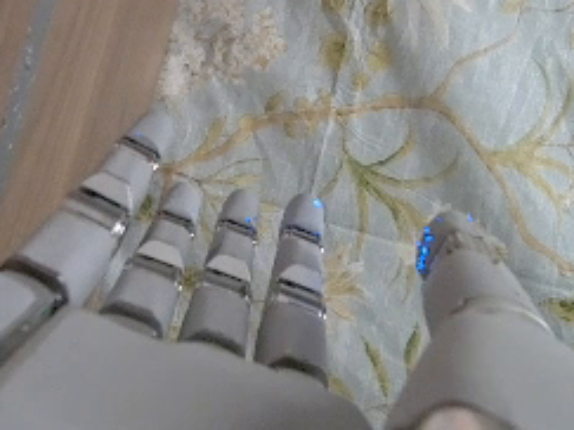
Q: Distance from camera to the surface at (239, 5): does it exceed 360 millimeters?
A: yes
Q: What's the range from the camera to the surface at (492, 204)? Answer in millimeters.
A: 524 millimeters
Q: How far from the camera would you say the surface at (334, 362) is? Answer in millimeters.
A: 518 millimeters
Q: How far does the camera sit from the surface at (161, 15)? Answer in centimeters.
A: 44.9 centimeters
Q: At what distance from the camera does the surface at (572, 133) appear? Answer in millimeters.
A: 539 millimeters
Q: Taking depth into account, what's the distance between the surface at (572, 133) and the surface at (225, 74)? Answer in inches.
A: 13.7 inches
